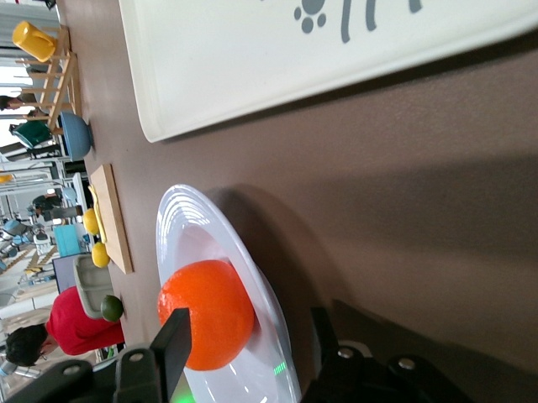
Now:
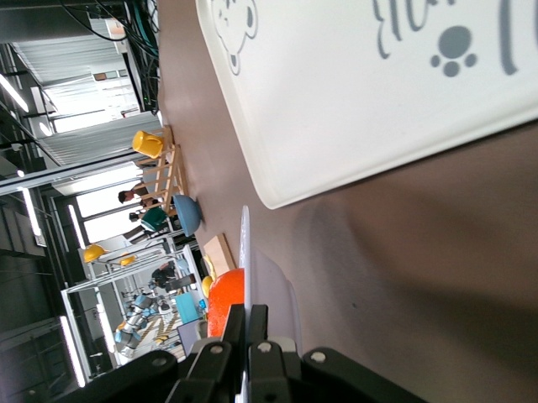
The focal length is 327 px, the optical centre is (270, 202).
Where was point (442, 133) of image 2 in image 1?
[292, 88]
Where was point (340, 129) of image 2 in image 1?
[218, 68]
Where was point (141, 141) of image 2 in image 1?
[25, 35]
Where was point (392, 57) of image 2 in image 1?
[267, 1]
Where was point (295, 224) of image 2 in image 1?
[173, 163]
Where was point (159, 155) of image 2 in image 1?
[49, 60]
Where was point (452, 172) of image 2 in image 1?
[295, 129]
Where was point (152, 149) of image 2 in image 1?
[40, 49]
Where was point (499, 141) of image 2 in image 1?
[330, 106]
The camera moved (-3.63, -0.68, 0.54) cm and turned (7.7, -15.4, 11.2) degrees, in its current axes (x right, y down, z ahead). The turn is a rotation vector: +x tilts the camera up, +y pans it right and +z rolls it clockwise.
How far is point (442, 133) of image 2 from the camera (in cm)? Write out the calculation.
In image 1: (292, 88)
Lens distortion: small
With the camera's turn undone = (292, 88) rotated by (-7.7, 15.4, -11.2) degrees = (362, 121)
Disparity in x = 362 - 442 = -80 px
Pixels from centre = 362 - 270 = 92 px
Depth = (focal length · move right - pixels from centre · move ahead) / disparity = (327 · (-3.63) - 92 · 0.54) / (-80) = (-1187.01 - 49.68) / (-80) = -1236.69 / (-80) = 15.5 cm
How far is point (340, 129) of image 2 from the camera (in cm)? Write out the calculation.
In image 1: (218, 68)
Lens distortion: small
With the camera's turn undone = (218, 68) rotated by (-7.7, 15.4, -11.2) degrees = (287, 122)
Disparity in x = 287 - 340 = -53 px
Pixels from centre = 287 - 270 = 17 px
Depth = (focal length · move right - pixels from centre · move ahead) / disparity = (327 · (-3.63) - 17 · 0.54) / (-53) = (-1187.01 - 9.18) / (-53) = -1196.19 / (-53) = 22.6 cm
